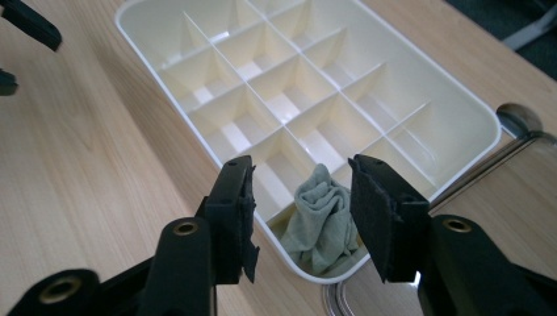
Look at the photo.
> Please determine how far apart point (95,23) and the small grey-green cloth at (325,219) are.
approximately 36.4cm
> Estimate how far from the lens point (183,42) is.
approximately 31.5cm
> What distance is the small grey-green cloth at (325,219) from the camera at?
approximately 21.0cm
> Point (300,286) to point (461,61), how far?
approximately 32.0cm
> Could you figure out which of point (313,100) and point (300,286) is farther away?
point (313,100)
> How far is point (95,23) from where the picture was taken?
approximately 35.0cm
